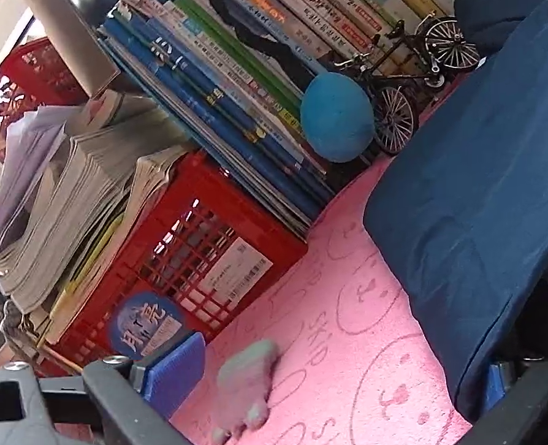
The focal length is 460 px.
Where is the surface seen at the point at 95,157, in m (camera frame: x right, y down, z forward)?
(-0.147, -0.053, 0.352)

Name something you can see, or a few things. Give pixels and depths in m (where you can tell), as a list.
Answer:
- toy bicycle [409,76]: 0.388 m
- jacket [544,149]
- red crate [206,260]: 0.428 m
- blue plush [338,116]: 0.368 m
- mat [329,321]: 0.285 m

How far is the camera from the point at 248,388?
290 millimetres

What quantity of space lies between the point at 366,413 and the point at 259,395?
10.2 cm

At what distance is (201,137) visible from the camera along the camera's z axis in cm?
40.4

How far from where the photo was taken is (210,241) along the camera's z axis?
0.42 m

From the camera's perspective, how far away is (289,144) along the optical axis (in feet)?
1.36

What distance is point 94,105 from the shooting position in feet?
1.28

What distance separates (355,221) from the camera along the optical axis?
14.40 inches

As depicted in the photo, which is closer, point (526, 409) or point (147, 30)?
point (526, 409)

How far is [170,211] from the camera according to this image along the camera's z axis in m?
0.41

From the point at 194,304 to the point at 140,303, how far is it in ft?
0.19

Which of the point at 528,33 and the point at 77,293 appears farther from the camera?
the point at 77,293

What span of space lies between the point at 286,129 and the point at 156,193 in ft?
0.45

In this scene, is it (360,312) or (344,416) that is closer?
(344,416)

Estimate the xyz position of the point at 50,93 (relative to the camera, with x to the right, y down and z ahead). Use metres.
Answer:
(-0.231, -0.130, 0.416)

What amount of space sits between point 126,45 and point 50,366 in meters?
0.35

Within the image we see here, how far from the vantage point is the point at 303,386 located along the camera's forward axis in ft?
0.83
